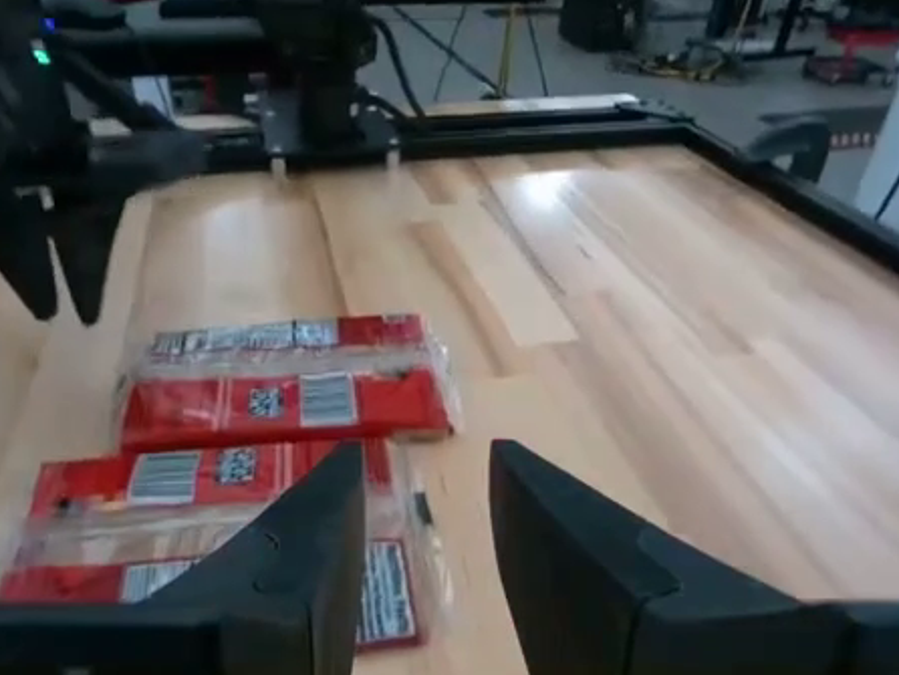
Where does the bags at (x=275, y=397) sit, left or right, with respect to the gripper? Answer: left
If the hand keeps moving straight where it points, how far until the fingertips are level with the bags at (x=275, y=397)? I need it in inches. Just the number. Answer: 8.0
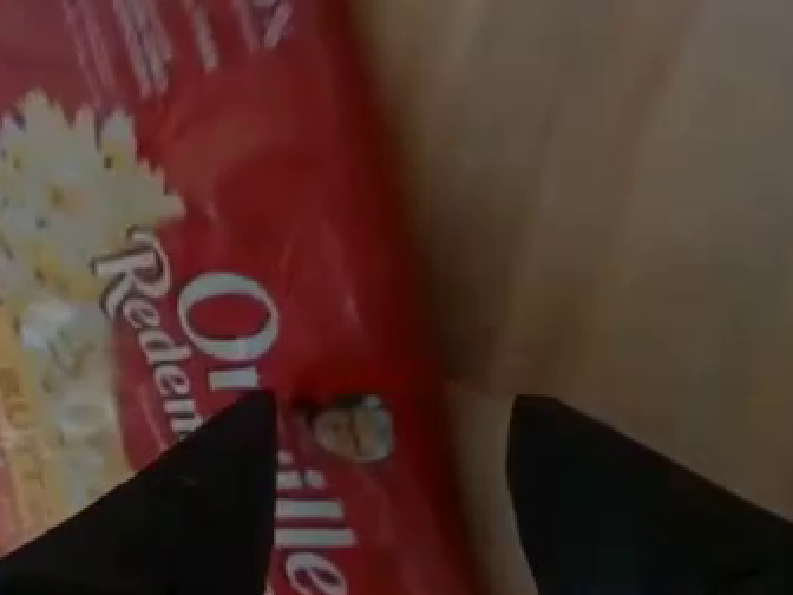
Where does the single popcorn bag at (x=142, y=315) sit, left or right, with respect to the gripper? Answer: left
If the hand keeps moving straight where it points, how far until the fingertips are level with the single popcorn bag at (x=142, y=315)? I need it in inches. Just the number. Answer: 0.7
